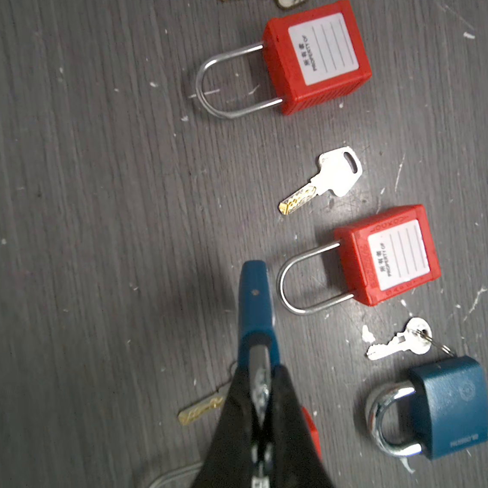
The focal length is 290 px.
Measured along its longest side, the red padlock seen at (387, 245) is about 8.5 centimeters.
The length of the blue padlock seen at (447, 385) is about 7.1 centimeters.
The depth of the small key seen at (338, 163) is 16.2 centimeters.
